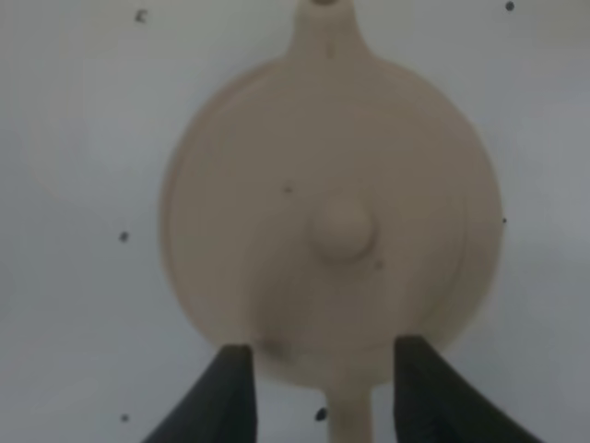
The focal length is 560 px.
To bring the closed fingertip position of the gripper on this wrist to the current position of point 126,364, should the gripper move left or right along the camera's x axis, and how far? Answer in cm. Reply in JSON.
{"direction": "left", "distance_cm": 6.0}

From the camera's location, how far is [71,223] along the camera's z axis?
19.0cm

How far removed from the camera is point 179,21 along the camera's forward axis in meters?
0.195

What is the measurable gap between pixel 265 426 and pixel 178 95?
0.118 meters

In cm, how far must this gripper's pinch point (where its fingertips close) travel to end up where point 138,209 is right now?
9.6

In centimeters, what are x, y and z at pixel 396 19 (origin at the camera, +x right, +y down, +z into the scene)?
(3.4, -6.9, 19.4)

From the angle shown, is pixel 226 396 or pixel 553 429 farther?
pixel 553 429

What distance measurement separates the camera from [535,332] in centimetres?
20.6

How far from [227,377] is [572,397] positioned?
0.160 m

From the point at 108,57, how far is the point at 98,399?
0.382ft

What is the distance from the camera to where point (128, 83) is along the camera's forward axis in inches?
7.64

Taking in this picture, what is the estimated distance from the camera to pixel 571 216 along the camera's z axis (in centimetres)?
20.4

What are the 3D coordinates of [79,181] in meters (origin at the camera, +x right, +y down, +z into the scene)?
(-0.073, -0.014, 0.190)

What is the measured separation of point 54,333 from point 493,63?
0.177 meters

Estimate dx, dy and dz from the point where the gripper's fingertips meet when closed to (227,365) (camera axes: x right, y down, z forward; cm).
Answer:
(-1.5, -0.3, -1.6)

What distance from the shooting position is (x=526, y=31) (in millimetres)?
200

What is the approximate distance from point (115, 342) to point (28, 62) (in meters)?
0.100

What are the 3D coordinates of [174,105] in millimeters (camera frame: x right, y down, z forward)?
(-42, -40, 192)

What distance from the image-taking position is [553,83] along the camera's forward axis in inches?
8.01

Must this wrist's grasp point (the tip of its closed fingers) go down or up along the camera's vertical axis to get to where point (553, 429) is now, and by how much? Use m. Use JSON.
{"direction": "down", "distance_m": 0.046}

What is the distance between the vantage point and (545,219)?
7.99 inches

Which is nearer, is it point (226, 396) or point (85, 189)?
point (226, 396)

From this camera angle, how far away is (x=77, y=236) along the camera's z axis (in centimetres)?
19.0

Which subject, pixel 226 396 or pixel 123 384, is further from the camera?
pixel 123 384
